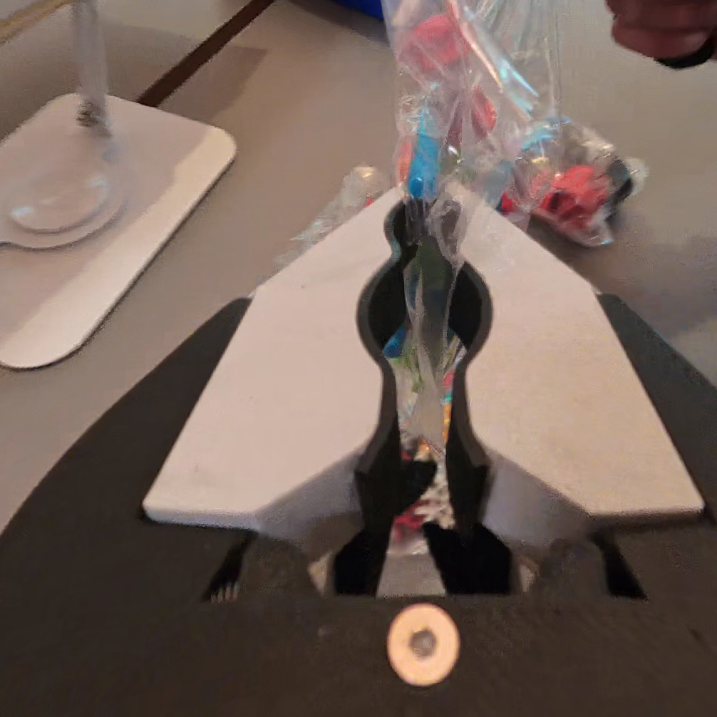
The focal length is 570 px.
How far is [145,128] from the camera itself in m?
0.462

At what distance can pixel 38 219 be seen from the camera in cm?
40.9

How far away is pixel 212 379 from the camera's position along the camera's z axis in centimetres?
8.5

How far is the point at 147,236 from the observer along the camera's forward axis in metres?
0.412

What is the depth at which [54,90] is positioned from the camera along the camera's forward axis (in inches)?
19.36

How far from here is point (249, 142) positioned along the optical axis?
0.457 m

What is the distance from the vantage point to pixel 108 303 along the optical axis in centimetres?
38.8

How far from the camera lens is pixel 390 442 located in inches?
2.98

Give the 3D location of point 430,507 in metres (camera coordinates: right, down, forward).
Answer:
(0.040, 0.075, 0.317)

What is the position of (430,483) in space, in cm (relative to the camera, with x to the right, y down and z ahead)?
(4.0, 6.4, 32.2)

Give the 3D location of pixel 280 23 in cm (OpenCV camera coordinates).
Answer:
(-7.8, -33.3, 53.3)

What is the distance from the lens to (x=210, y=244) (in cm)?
41.1
